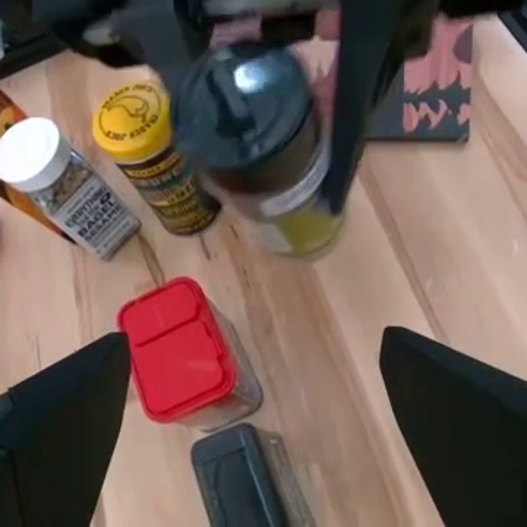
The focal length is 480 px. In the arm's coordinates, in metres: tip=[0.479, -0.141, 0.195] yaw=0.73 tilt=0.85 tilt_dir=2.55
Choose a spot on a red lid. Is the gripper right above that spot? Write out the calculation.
Red lid: pixel (182, 363)
Where the gripper would land: (326, 445)
Error right in the picture: about -0.058 m
Error up in the picture: about 0.029 m
Picture right, in the arm's axes = (cos(yaw), sin(yaw)) = (cos(0.73), sin(0.73)) = (0.745, 0.667)
Picture up, in the arm's axes = (-sin(yaw), cos(yaw)) = (-0.667, 0.745)
Move = error right * picture right + error up * picture up = -0.058 * (0.745, 0.667) + 0.029 * (-0.667, 0.745) = (-0.063, -0.017) m
New position = tip + move = (0.479, -0.141) + (-0.063, -0.017) = (0.416, -0.158) m
Distance to move = sqrt((-0.063)^2 + (-0.017)^2) = 0.065 m
Lined up (within 0.02 m)? 0.065 >= 0.02, so no
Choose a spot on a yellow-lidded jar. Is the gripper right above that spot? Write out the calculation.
Yellow-lidded jar: pixel (131, 117)
Where the gripper would land: (326, 445)
Error right in the picture: about -0.082 m
Error up in the picture: about 0.159 m
Picture right, in the arm's axes = (cos(yaw), sin(yaw)) = (cos(0.73), sin(0.73)) = (0.745, 0.667)
Picture up, in the arm's axes = (-sin(yaw), cos(yaw)) = (-0.667, 0.745)
Move = error right * picture right + error up * picture up = -0.082 * (0.745, 0.667) + 0.159 * (-0.667, 0.745) = (-0.167, 0.064) m
New position = tip + move = (0.479, -0.141) + (-0.167, 0.064) = (0.312, -0.077) m
Distance to move = sqrt((-0.167)^2 + 0.064^2) = 0.179 m
Lined up (within 0.02 m)? 0.179 >= 0.02, so no
